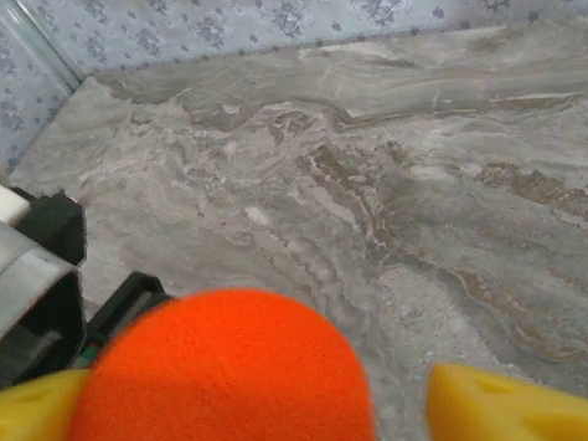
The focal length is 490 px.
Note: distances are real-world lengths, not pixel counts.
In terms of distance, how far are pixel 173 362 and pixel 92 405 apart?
0.047 feet

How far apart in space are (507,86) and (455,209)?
0.467 ft

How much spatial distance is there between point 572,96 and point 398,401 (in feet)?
0.948

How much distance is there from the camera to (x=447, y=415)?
8.9cm

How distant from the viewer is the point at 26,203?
106mm

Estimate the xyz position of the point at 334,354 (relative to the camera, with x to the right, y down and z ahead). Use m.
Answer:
(0.007, 0.022, 0.082)

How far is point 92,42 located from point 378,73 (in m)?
0.480

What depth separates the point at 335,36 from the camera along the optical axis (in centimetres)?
58.4

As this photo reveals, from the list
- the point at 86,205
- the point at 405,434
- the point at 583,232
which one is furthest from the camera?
the point at 86,205

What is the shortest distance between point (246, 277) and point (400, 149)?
178mm

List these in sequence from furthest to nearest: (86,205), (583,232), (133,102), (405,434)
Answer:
(133,102) > (86,205) > (583,232) > (405,434)

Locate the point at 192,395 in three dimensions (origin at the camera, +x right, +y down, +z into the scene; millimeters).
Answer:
(-16, 28, 76)

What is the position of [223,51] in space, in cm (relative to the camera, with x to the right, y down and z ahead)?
(-9.8, -23.5, 66.2)

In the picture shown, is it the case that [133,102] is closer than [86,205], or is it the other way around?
[86,205]

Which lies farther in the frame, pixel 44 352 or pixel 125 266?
pixel 125 266

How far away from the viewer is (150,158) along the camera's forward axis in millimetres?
569

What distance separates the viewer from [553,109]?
40.9 centimetres

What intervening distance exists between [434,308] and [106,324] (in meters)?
0.247

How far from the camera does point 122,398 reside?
76mm

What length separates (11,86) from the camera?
72.5cm

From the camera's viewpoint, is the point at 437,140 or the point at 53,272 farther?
the point at 437,140

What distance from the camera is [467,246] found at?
14.24 inches

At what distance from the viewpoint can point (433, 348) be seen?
325 mm
